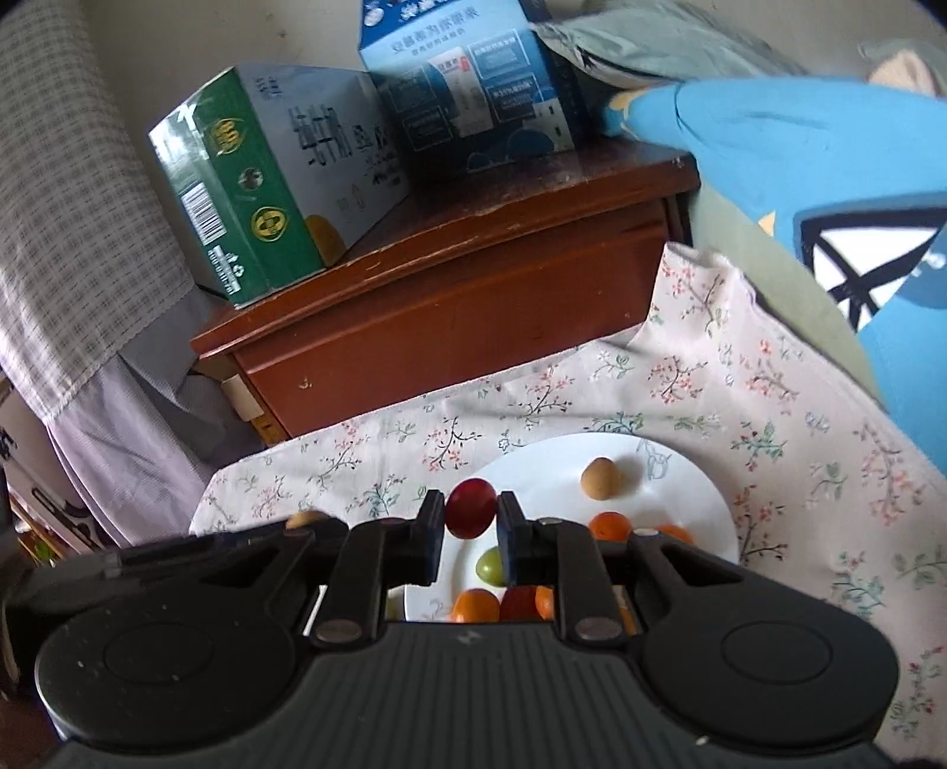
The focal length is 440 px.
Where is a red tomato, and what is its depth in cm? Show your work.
Location: (472, 503)
Edge pixels: (456, 536), (484, 480)
Size in pixels = √((484 − 456)² + (536 − 480)²) = 63 px
Physical size ≈ 2.0 cm
Depth = focal length × physical size ÷ size in pixels = 440 × 2.0 ÷ 63 = 14.0 cm
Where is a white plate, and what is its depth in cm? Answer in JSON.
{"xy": [666, 490], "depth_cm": 25.8}
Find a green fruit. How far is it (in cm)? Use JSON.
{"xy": [488, 564], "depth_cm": 24.7}
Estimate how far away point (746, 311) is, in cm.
25.6
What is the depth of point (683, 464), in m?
0.261
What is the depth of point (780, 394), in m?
0.235
